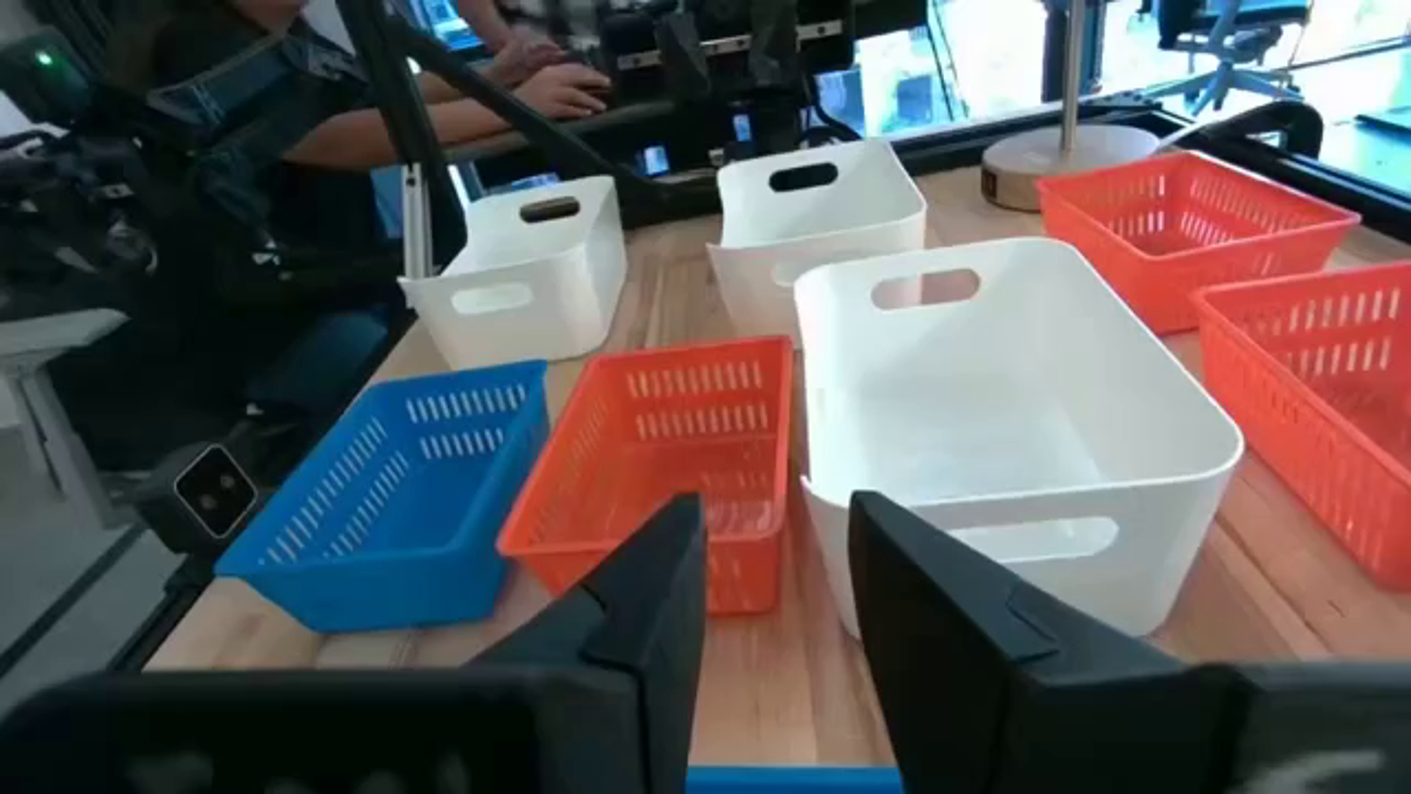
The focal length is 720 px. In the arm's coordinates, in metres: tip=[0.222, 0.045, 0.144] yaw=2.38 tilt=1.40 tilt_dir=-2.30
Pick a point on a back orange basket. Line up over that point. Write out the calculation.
Back orange basket: pixel (1306, 334)
Spot straight below the gripper: below the image
Gap right in the image: about 0.256 m
Gap up in the image: about 0.227 m
Image right, in the arm's axes = (cos(yaw), sin(yaw)) = (cos(2.38), sin(2.38)) = (-0.724, 0.690)
Image up, in the arm's axes = (-sin(yaw), cos(yaw)) = (-0.690, -0.724)
Move = gap right * image right + gap up * image up = 0.256 * (-0.724, 0.690) + 0.227 * (-0.690, -0.724) = (-0.342, 0.012) m
Goal = tip + move = (0.222, 0.045) + (-0.342, 0.012) = (-0.120, 0.057) m
Distance to move = sqrt((-0.342)^2 + 0.012^2) = 0.342 m
Lined up to begin with (within 0.02 m)? 0.342 >= 0.02, so no
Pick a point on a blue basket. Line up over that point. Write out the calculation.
Blue basket: pixel (360, 528)
Spot straight below the gripper: below the image
Gap right in the image: about -0.231 m
Gap up in the image: about 0.208 m
Image right, in the arm's axes = (cos(yaw), sin(yaw)) = (cos(2.38), sin(2.38)) = (-0.724, 0.690)
Image up, in the arm's axes = (-sin(yaw), cos(yaw)) = (-0.690, -0.724)
Move = gap right * image right + gap up * image up = -0.231 * (-0.724, 0.690) + 0.208 * (-0.690, -0.724) = (0.024, -0.310) m
Goal = tip + move = (0.222, 0.045) + (0.024, -0.310) = (0.246, -0.265) m
Distance to move = sqrt(0.024^2 + (-0.310)^2) = 0.311 m
Lined up to begin with (within 0.02 m)? 0.311 >= 0.02, so no
